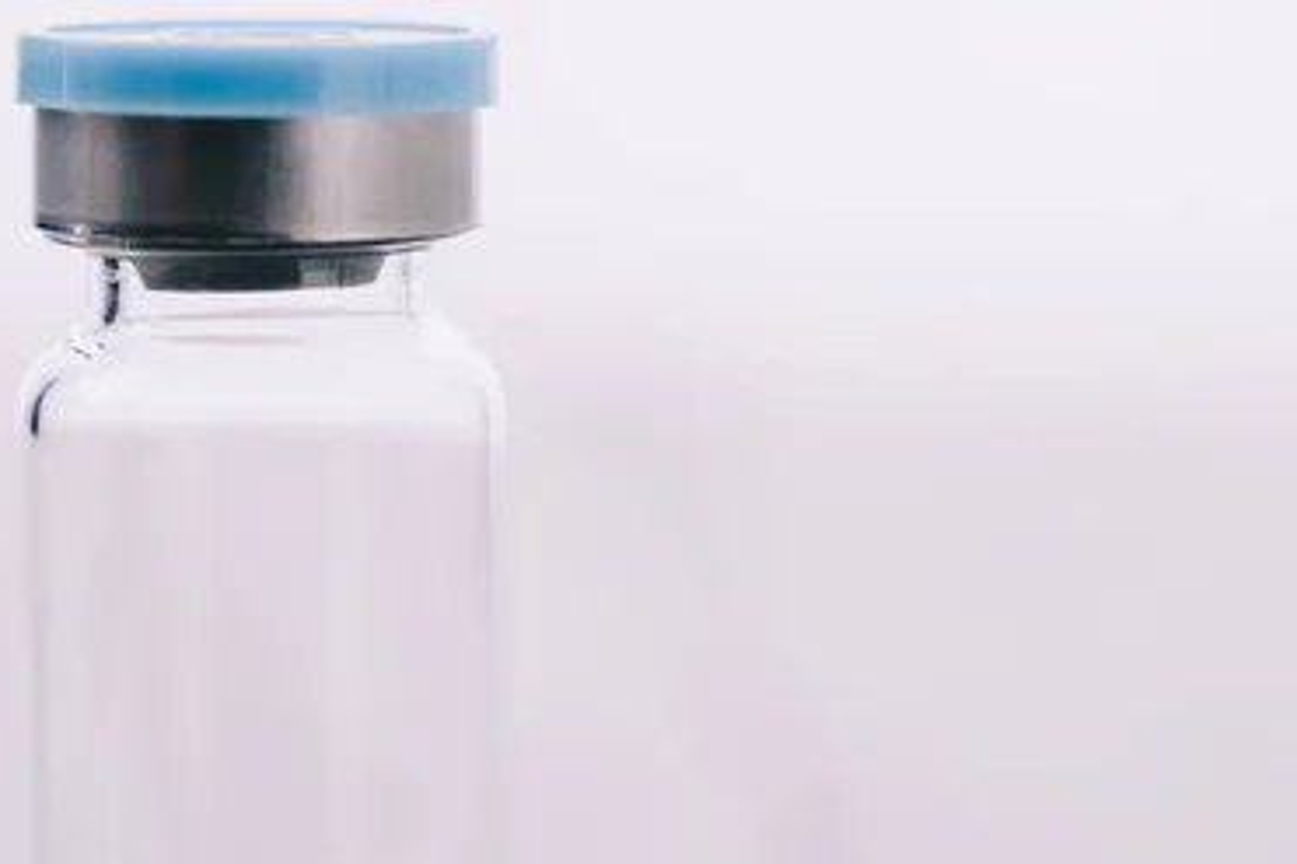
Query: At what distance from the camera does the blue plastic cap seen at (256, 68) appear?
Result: 26.7 cm
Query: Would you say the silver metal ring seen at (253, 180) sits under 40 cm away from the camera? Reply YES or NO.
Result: YES
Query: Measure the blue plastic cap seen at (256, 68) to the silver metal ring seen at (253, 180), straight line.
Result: 0.5 cm
